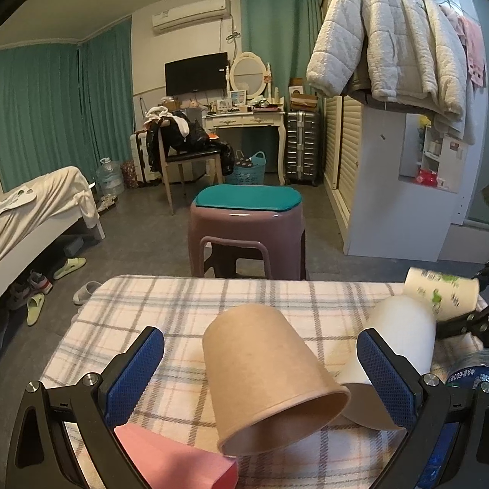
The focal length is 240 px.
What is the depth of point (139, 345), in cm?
8.5
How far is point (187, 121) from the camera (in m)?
1.47
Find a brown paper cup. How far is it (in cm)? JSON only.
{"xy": [273, 393], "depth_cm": 10.3}
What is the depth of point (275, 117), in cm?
177.7
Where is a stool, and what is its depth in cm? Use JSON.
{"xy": [254, 222], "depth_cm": 58.4}
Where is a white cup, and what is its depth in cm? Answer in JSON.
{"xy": [450, 295], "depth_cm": 16.6}
